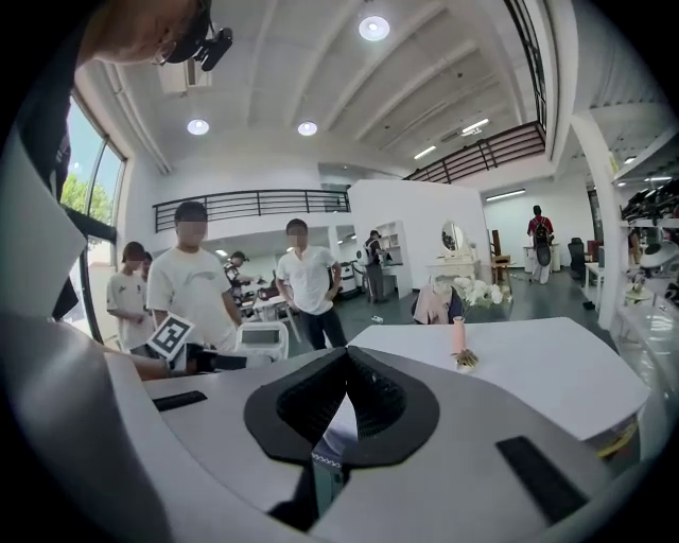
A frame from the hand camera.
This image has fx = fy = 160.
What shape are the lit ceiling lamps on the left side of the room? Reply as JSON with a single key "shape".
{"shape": "round"}
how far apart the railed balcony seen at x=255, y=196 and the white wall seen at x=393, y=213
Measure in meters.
3.89
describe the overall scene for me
It's a wide fisheye view of a bright, high-ceilinged indoor space with white walls and black railings on an upper level. Several people are standing around, some in white T-shirts, with their faces blurred. A dark gripper is in the foreground, next to a white table.
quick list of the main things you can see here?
People, a white table, a pink vase, white flowers, railings, ceiling lights, windows and a black-and-white square marker.
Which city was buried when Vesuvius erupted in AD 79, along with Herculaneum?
Pompeii was buried in that eruption.
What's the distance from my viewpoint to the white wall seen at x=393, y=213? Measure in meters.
3.94
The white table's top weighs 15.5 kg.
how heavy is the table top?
15.5 kg
